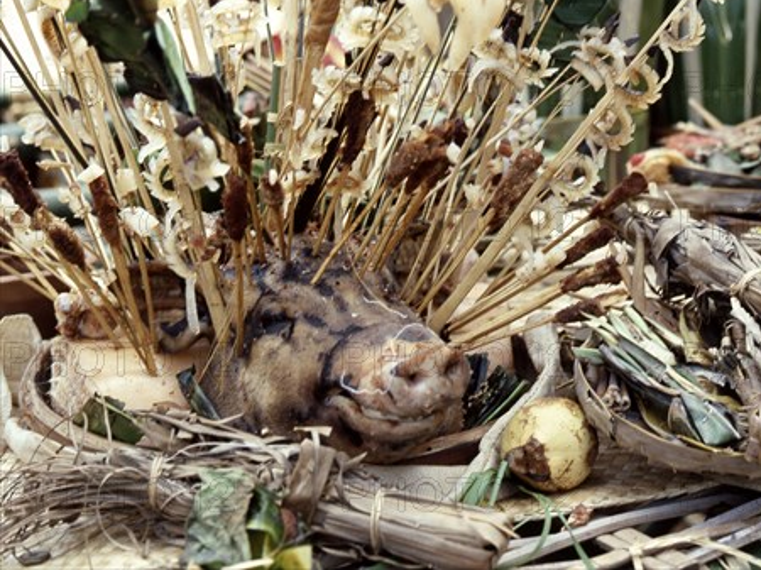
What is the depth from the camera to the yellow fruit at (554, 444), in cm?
116.4
